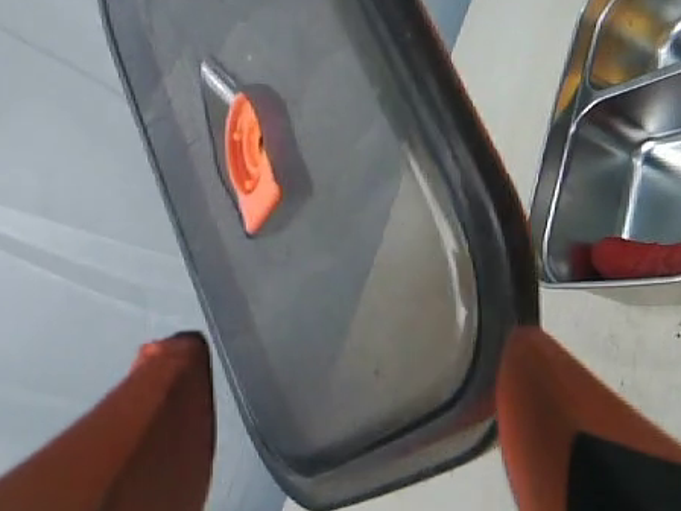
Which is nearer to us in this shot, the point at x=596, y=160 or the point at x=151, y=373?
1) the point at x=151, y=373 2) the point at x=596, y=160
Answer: 1) the point at x=151, y=373
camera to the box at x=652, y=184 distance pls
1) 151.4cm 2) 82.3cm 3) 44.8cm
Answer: 3) 44.8cm
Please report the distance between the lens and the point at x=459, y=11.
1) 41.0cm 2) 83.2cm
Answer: 2) 83.2cm
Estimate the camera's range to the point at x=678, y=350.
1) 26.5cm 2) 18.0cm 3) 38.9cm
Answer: 3) 38.9cm
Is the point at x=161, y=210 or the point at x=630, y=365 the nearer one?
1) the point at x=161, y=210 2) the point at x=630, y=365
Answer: 2) the point at x=630, y=365
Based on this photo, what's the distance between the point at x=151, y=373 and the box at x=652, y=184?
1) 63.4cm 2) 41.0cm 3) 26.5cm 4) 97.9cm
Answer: 2) 41.0cm
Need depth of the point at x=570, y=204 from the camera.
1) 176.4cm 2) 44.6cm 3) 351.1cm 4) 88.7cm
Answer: 2) 44.6cm
